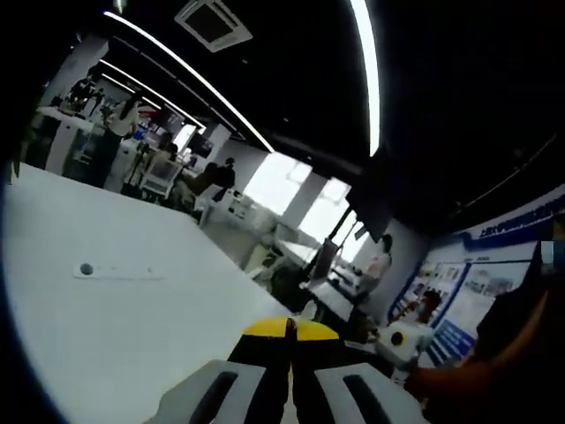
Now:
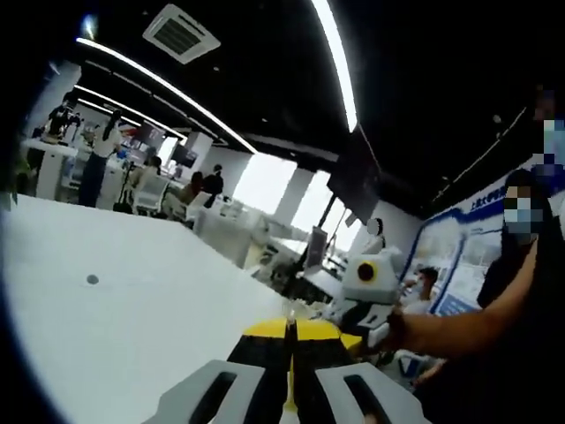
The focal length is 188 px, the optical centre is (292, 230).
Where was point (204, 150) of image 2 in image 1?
[220, 142]
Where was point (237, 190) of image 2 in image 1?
[248, 186]
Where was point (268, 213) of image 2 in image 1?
[277, 213]
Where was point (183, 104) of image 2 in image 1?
[206, 93]
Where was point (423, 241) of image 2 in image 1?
[428, 261]
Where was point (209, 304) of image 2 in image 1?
[208, 308]
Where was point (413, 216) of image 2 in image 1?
[421, 235]
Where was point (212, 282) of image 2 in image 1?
[213, 283]
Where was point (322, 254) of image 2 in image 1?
[329, 267]
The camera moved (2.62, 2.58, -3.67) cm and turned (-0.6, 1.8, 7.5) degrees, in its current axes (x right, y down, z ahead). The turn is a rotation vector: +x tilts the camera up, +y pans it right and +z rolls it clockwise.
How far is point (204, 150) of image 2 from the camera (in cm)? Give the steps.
In image 1: (220, 142)
Lens distortion: too large to triangulate
Depth: about 539.6 cm
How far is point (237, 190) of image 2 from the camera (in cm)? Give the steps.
In image 1: (248, 186)
Lens distortion: small
With the camera's turn undone = (248, 186) rotated by (0.6, -1.8, -7.5) degrees = (236, 190)
Disparity in x = 236 - 237 = -1 px, too small to triangulate
Depth: about 548.4 cm
